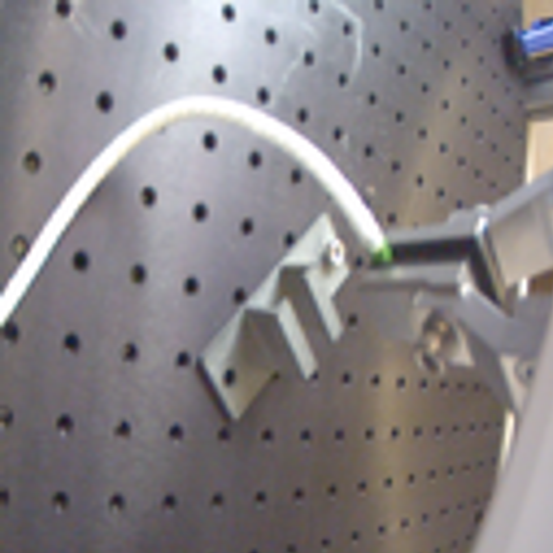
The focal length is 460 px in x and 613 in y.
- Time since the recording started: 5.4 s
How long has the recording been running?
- It has been running for 5.4 seconds.
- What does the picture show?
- A robot gripper holds the end of a curved white cable above a metal board full of holes, next to a grey metal bracket.
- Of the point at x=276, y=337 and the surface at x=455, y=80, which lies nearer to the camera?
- The point at x=276, y=337
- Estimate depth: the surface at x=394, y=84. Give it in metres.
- Around 0.273 metres
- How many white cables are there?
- Just one.
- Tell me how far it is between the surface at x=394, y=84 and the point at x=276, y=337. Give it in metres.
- Around 0.152 metres
